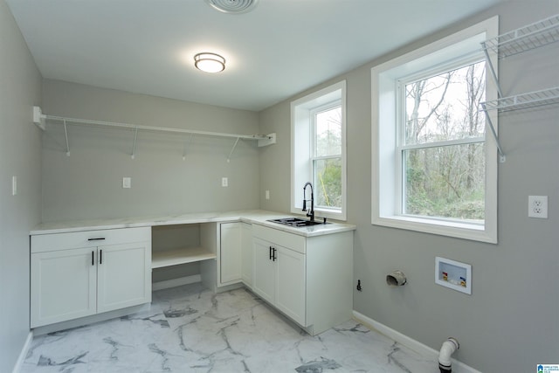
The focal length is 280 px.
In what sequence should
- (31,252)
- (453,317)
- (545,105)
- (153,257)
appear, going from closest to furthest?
(545,105) < (453,317) < (31,252) < (153,257)

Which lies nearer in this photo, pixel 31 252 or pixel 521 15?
pixel 521 15

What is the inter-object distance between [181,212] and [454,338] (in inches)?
119

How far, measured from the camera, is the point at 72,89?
9.49 ft

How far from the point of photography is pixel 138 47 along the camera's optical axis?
7.15 ft

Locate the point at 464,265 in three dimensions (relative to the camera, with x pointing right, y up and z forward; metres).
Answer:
(1.22, -0.52, 1.82)

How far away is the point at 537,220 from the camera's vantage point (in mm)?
1523

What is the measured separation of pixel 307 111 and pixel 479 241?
2311 millimetres

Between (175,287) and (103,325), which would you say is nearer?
(103,325)

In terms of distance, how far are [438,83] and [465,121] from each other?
1.32ft

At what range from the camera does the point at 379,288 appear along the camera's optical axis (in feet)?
7.73

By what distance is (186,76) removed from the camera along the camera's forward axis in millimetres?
2758

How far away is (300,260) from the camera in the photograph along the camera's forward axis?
229 centimetres

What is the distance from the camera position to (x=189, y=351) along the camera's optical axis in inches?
82.0

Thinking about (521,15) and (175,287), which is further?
(175,287)

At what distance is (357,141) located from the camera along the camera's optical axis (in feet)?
8.35

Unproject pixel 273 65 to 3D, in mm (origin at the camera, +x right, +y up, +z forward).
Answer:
(-52, 1111, 2537)

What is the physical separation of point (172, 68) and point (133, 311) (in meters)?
2.37

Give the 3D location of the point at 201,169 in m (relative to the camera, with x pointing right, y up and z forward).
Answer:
(-1.03, 0.23, 3.64)

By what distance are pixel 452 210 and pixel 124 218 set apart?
10.4 ft

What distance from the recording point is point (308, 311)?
225cm

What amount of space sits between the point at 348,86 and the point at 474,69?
39.7 inches

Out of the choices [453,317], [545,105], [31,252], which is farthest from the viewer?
[31,252]
